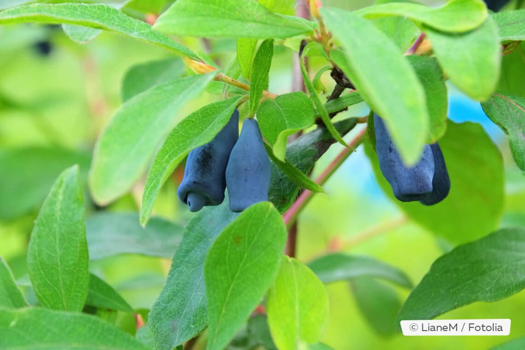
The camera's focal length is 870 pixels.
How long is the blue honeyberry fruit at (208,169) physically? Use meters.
0.024
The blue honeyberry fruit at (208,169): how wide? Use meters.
0.009
